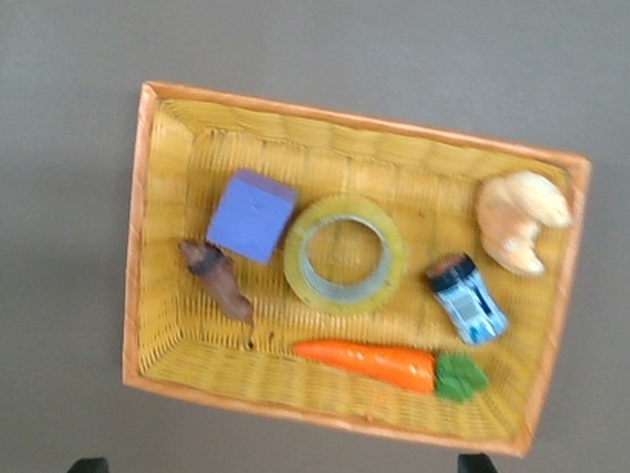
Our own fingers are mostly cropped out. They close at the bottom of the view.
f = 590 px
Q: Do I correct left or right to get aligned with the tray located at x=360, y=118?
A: My answer: right.
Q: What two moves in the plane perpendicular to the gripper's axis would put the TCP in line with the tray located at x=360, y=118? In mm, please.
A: It's 44 mm to the right and 129 mm up.
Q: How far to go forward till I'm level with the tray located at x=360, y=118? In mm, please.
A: That'd be 351 mm.
